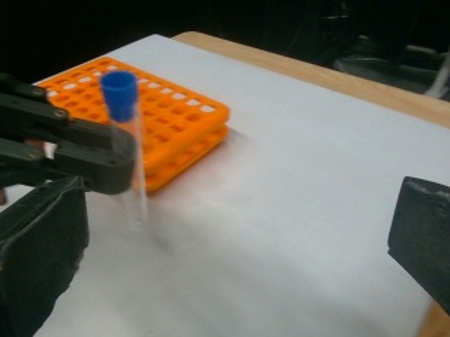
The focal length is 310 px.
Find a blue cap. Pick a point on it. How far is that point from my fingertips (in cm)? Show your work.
Where the fingertips would meet: at (230, 188), depth ≈ 11.2 cm
Blue cap: at (118, 81), depth ≈ 13.6 cm
Ahead = object depth - fingertip depth = 13.6 - 11.2 = 2.4 cm
Right of the fingertips ≈ -4.7 cm
Down from the fingertips ≈ -4.5 cm
Straight-line distance = √(ahead² + right² + down²) = √(2.4² + (-4.7)² + (-4.5)²) = 6.9 cm
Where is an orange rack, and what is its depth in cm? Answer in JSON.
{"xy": [184, 117], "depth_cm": 32.3}
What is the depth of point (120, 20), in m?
1.14
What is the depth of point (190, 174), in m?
0.33
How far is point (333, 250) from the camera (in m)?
0.25
